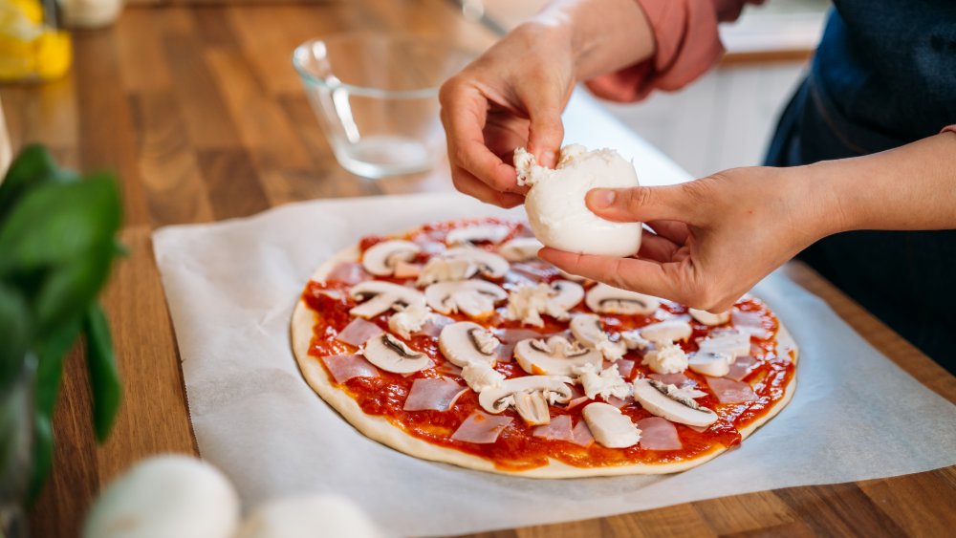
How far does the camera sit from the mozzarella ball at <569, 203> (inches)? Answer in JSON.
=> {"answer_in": 31.1}
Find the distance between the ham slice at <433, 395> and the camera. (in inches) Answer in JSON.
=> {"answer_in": 31.2}
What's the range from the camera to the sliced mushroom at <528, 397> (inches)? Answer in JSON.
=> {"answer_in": 30.9}
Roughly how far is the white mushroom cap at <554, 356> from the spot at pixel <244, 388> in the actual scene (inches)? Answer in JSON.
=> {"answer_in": 7.2}
